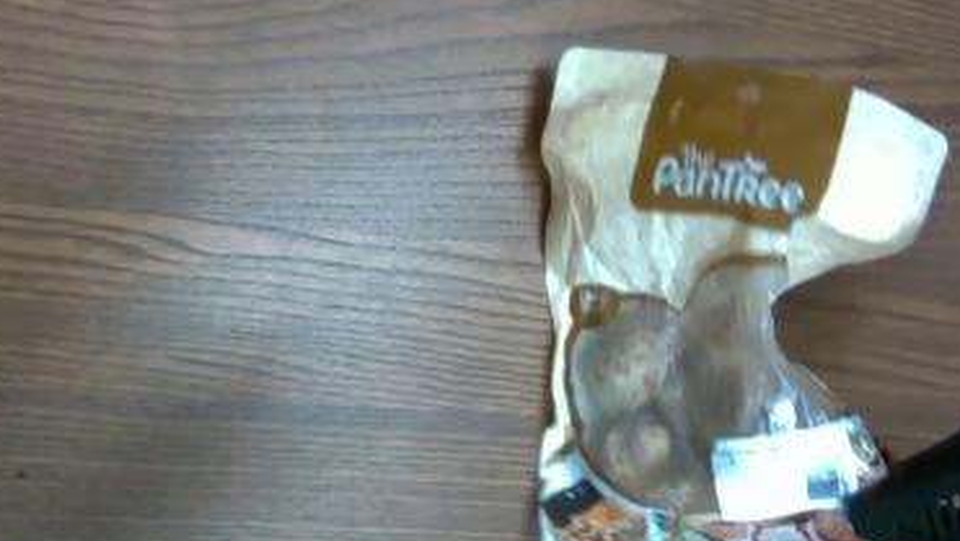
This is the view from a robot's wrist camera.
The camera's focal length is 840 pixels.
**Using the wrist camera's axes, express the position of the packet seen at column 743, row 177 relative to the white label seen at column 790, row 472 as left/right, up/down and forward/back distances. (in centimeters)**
left 2.2 / up 11.6 / back 0.7

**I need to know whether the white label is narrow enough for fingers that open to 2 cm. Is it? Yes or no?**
No

